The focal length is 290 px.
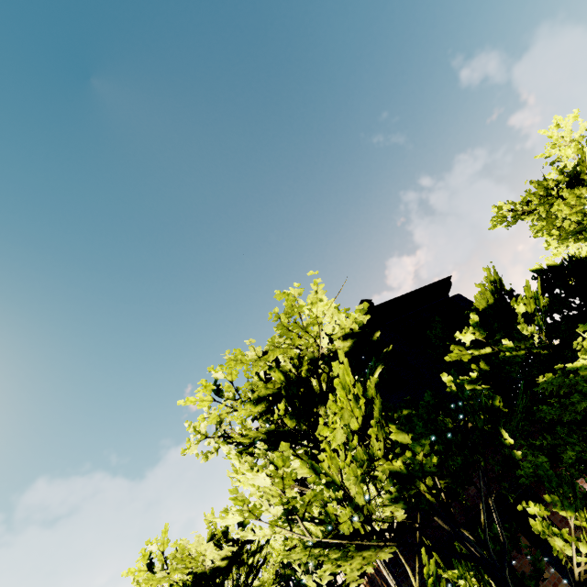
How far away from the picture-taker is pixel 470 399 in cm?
645

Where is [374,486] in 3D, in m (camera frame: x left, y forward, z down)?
(-1.85, 6.68, 4.39)

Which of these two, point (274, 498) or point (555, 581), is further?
point (555, 581)

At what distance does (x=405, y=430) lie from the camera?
4.05 meters

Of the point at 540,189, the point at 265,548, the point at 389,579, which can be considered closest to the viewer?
the point at 389,579

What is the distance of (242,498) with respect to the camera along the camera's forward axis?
358 centimetres

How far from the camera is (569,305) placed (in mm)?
10758

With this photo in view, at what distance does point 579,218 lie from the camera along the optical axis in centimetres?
1608

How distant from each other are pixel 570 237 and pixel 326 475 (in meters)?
20.2

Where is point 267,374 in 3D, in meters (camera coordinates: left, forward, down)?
(1.07, 11.96, 3.31)

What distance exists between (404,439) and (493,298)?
6925mm

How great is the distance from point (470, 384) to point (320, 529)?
4245 mm

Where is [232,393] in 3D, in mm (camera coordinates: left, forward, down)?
(1409, 6781, 2299)

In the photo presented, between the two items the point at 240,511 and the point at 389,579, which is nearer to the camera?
the point at 240,511

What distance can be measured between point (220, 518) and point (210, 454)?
10.3 feet

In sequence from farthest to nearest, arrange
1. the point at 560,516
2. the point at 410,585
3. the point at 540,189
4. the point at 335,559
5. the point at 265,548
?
1. the point at 540,189
2. the point at 265,548
3. the point at 560,516
4. the point at 410,585
5. the point at 335,559

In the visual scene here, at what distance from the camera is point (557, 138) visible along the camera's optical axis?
19031mm

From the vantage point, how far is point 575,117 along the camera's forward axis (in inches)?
671

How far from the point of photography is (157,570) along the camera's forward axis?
779 cm

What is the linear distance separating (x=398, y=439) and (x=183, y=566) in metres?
7.92

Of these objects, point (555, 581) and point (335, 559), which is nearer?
point (335, 559)

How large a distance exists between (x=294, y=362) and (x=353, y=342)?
1.16 metres

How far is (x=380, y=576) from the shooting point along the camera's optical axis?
827cm
